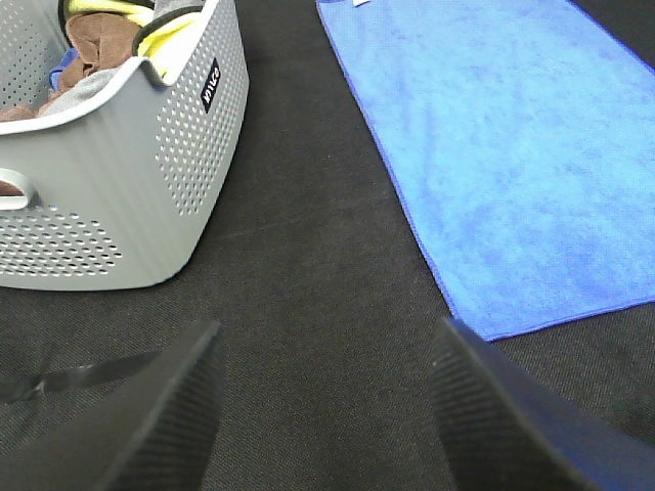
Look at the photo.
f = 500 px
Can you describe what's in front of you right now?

A blue towel lies flat on a black fabric surface, next to a light grey perforated basket holding brown, yellow, grey and blue cloths, with two blurry dark gripper fingers in the foreground.

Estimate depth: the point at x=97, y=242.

about 37.0 centimeters

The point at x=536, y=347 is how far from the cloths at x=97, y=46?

about 50.4 centimeters

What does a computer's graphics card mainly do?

It renders images for the display.

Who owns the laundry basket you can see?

I can't tell from the picture who owns the basket.

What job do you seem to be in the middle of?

It looks like I'm handling laundry, perhaps folding the blue towel.

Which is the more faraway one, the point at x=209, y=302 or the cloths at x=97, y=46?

the cloths at x=97, y=46

